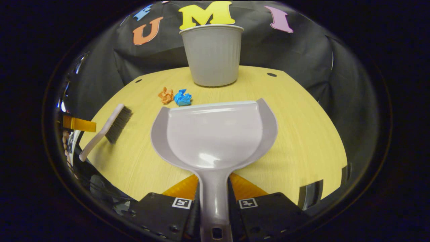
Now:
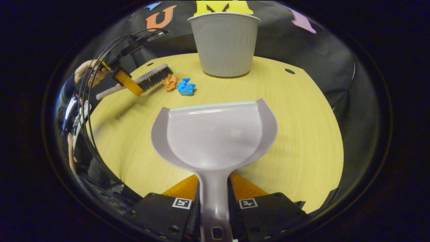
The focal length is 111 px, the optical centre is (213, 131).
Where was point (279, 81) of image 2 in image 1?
[264, 85]
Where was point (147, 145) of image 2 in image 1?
[152, 156]
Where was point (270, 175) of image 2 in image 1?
[281, 163]
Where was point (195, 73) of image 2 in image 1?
[187, 86]
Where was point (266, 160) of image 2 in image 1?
[273, 151]
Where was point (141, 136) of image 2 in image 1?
[144, 148]
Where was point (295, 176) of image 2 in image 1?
[302, 160]
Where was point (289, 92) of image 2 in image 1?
[276, 93]
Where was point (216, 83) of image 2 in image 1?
[209, 92]
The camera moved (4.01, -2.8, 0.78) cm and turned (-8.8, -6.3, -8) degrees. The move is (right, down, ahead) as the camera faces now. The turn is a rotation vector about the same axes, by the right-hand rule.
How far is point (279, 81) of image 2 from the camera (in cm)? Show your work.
Same point in image 1: (264, 85)
Lens distortion: too large to triangulate
Depth by eye: about 30.4 cm
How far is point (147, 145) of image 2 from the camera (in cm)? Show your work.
Same point in image 1: (152, 156)
Lens distortion: too large to triangulate
Depth by eye: about 22.2 cm
